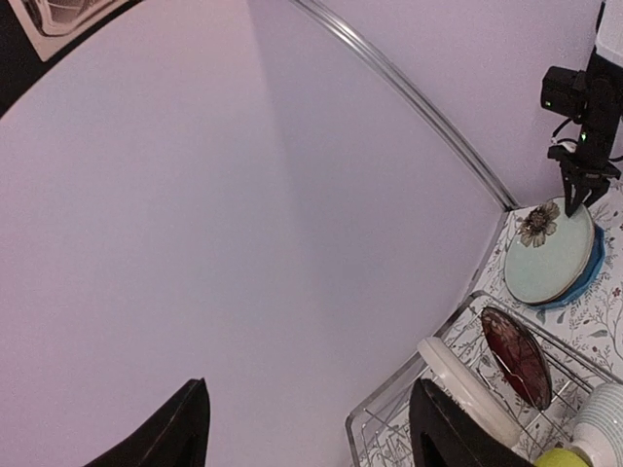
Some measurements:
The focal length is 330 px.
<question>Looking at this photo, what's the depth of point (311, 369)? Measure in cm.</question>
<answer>54.6 cm</answer>
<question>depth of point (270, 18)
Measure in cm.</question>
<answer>62.0 cm</answer>
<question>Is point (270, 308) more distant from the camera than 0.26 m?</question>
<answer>yes</answer>
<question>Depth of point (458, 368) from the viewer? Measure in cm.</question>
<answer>29.6 cm</answer>
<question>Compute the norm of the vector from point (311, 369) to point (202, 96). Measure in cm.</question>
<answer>52.4 cm</answer>
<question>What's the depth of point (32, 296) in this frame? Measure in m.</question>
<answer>0.415 m</answer>
